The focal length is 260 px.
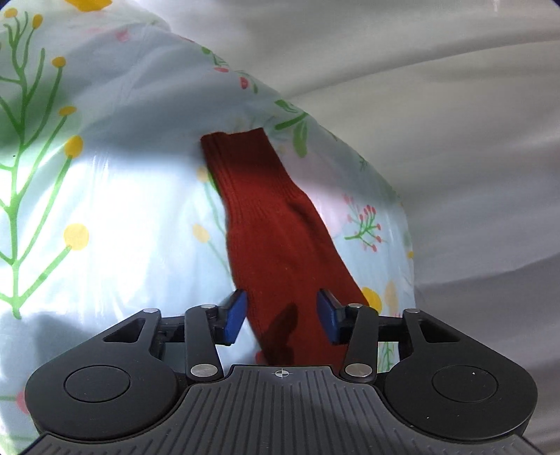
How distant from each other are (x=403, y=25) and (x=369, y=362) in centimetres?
40.2

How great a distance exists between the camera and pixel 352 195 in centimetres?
28.3

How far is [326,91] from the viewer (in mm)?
356

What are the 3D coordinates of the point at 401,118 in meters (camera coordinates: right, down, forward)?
(0.208, -0.198, 0.387)

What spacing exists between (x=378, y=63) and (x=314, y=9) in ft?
0.411

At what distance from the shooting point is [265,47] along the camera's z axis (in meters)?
0.295

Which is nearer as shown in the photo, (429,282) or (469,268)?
(469,268)

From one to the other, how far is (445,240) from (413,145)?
19.3 centimetres

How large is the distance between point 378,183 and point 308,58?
0.208 metres

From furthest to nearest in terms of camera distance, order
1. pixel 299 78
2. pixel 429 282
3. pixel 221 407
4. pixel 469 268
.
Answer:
pixel 429 282, pixel 469 268, pixel 299 78, pixel 221 407

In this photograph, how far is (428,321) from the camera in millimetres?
83

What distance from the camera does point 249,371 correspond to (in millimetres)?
61

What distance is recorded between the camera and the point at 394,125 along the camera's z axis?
40.2 centimetres

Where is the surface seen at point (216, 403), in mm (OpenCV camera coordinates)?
(-15, 39, 49)

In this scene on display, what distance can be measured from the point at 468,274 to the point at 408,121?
30.2 cm

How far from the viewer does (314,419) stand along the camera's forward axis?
0.045 meters

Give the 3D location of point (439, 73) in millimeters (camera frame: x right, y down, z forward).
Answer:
(254, -255, 303)

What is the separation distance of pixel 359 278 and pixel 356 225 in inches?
2.21

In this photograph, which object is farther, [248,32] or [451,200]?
[451,200]

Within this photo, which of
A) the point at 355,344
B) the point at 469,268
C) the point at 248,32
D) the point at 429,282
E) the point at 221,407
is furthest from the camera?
the point at 429,282

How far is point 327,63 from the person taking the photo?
1.016 feet

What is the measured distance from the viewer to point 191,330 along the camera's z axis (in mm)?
81
